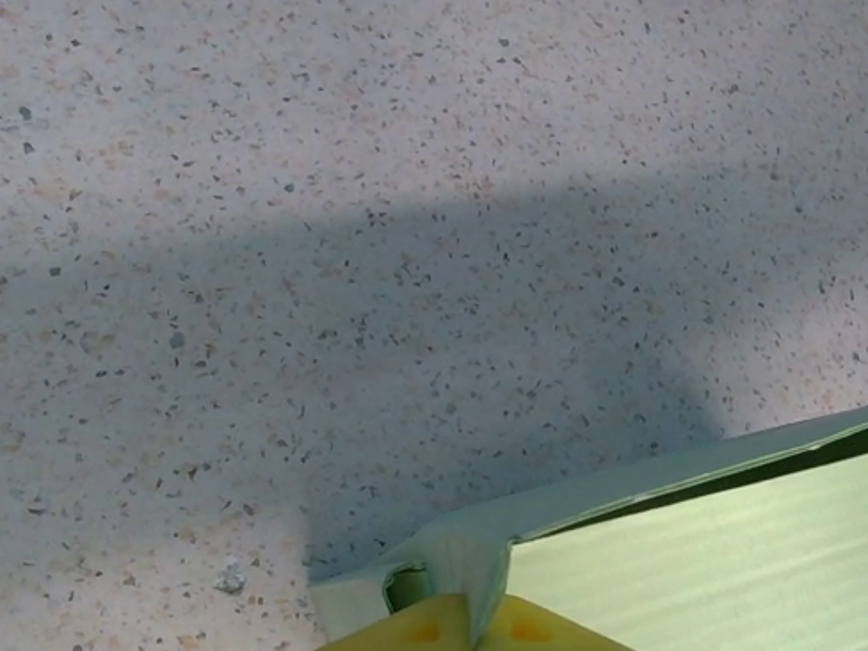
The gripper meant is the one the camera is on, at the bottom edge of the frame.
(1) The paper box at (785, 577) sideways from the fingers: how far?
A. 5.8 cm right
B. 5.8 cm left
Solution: A. 5.8 cm right
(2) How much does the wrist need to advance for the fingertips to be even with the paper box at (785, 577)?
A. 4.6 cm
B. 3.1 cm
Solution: B. 3.1 cm
